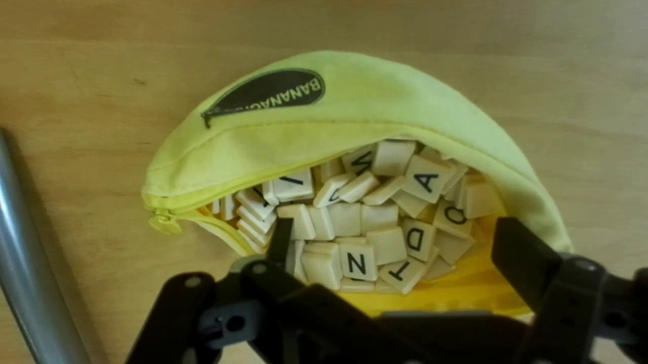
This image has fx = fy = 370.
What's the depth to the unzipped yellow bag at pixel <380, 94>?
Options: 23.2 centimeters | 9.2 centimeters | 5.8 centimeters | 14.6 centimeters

14.6 centimeters

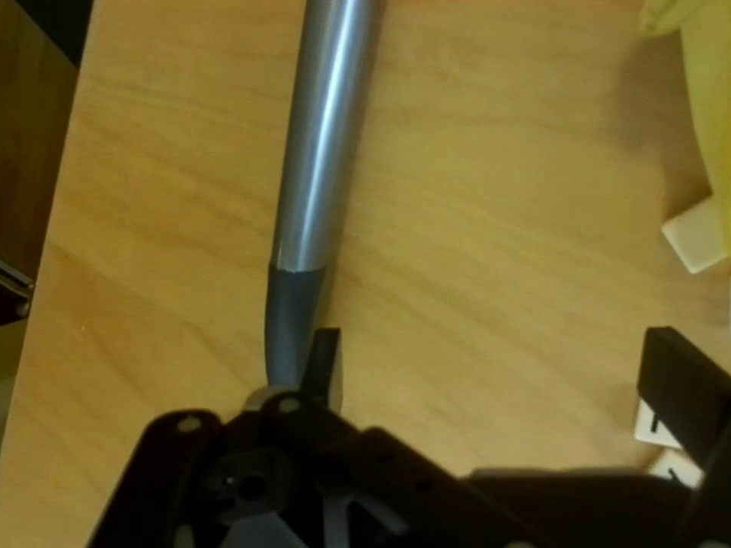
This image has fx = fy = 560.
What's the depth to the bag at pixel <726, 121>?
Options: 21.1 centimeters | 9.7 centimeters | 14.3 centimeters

14.3 centimeters

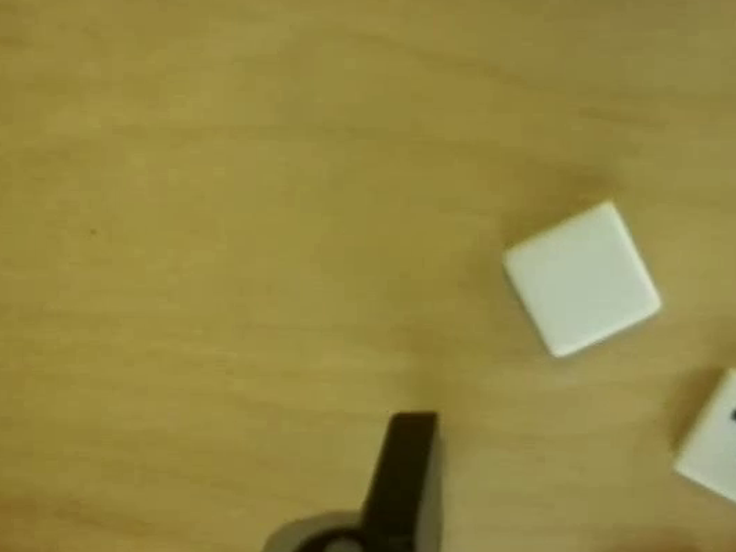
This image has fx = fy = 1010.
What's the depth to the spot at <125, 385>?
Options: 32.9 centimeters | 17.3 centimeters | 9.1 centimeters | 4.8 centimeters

17.3 centimeters

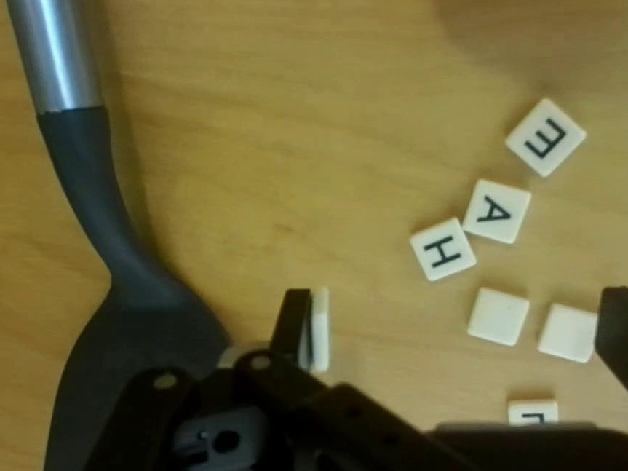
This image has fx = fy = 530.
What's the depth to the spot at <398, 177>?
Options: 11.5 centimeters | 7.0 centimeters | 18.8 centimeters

18.8 centimeters

